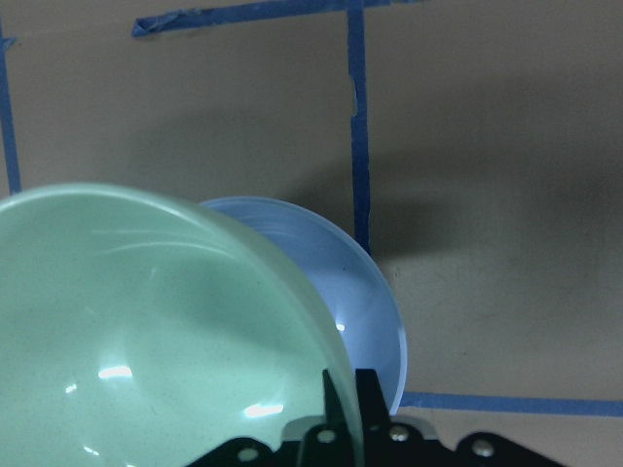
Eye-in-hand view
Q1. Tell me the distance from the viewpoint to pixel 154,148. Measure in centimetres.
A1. 27.7

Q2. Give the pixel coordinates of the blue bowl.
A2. 355,293

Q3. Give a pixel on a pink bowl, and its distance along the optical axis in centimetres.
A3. No pink bowl in view.

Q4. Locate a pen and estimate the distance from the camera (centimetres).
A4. Not visible.

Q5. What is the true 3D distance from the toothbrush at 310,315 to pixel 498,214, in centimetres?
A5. No toothbrush visible.

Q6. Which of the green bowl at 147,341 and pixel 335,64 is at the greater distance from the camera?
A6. pixel 335,64

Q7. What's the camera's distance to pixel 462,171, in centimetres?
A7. 24.7

